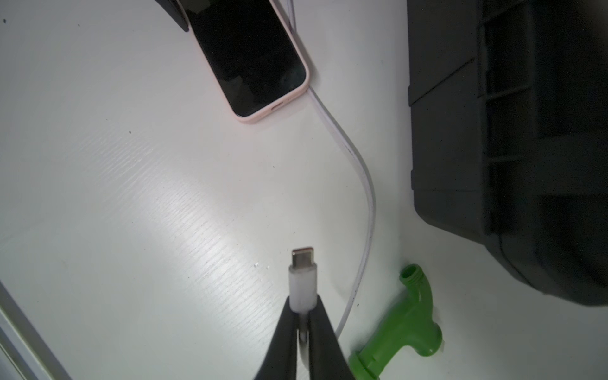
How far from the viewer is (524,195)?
0.276ft

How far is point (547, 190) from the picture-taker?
77 mm

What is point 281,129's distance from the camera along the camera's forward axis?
0.191m

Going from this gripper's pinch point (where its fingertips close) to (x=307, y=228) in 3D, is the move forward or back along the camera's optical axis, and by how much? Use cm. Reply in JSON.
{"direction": "forward", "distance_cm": 9.5}

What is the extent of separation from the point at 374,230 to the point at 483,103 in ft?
0.399

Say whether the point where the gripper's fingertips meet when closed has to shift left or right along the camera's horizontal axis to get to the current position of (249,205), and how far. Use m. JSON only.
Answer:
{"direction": "left", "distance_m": 0.046}

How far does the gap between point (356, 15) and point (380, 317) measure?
0.257 m

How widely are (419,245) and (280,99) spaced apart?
17.2 centimetres

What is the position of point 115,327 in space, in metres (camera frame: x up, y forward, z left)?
(-0.114, 0.185, 0.162)

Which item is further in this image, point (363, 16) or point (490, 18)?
point (363, 16)

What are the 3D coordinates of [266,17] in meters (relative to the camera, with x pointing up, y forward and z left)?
(0.136, 0.183, 0.030)

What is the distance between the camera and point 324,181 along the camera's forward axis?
19.1cm

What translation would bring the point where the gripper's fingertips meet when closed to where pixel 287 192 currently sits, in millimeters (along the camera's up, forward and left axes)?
(46, 95, 13)

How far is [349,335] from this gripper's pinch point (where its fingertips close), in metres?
0.126

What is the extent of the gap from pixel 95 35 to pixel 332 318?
0.317 m

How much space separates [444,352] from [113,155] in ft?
1.109

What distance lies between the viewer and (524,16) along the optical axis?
3.25 inches

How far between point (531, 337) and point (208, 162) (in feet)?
1.069

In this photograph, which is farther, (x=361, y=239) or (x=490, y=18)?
(x=361, y=239)

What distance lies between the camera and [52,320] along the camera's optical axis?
18.5cm

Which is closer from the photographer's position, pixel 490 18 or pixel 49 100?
pixel 490 18

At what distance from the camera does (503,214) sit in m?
0.092

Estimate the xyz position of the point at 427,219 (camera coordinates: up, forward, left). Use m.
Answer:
(-0.025, 0.174, -0.104)

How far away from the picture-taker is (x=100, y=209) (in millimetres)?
187

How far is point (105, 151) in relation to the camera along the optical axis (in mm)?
189
